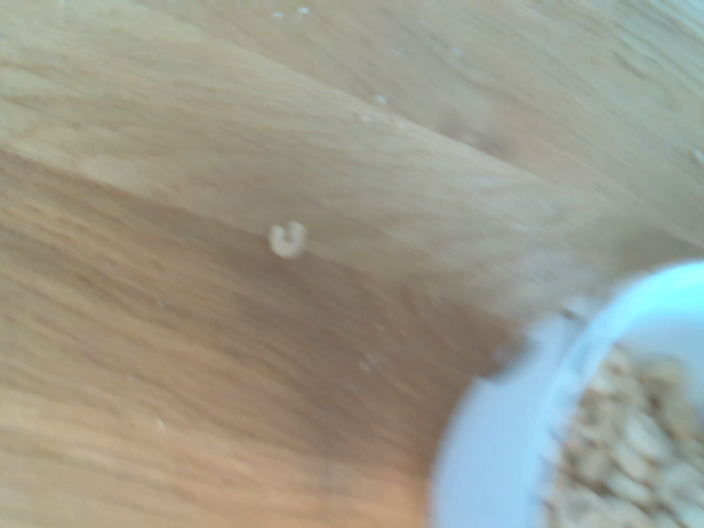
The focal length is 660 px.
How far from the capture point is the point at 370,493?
0.564 ft

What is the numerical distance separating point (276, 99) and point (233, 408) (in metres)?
0.085

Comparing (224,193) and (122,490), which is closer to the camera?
(122,490)

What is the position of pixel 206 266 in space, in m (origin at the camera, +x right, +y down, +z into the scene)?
(-0.036, 0.000, 0.167)

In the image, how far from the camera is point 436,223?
20.0cm

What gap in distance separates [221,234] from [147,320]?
2.9 cm

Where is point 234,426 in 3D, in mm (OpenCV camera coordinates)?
(-28, 39, 160)

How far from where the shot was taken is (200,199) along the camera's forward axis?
170 mm

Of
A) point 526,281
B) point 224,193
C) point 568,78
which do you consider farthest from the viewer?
point 568,78

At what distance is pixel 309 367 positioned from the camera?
0.172m

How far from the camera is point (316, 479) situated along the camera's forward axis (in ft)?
0.547

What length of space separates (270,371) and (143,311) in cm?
3.4

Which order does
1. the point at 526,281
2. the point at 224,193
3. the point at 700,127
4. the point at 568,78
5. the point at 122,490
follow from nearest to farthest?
the point at 122,490 → the point at 224,193 → the point at 526,281 → the point at 568,78 → the point at 700,127

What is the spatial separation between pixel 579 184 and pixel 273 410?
0.132 metres

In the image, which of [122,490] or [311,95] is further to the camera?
[311,95]

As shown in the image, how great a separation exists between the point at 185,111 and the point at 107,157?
0.024m

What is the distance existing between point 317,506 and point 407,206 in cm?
8.7

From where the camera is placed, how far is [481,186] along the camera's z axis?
21.0cm

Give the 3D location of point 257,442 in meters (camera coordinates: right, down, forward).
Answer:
(-0.023, 0.043, 0.162)

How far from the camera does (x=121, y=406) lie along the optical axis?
0.151 metres

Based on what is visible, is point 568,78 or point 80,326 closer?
point 80,326

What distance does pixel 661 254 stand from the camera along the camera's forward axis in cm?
23.8

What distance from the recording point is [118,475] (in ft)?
0.482
